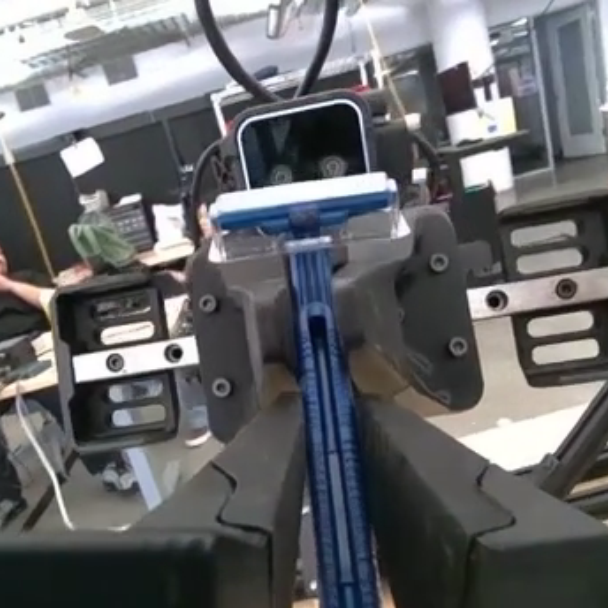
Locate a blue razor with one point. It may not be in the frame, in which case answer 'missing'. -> (322, 379)
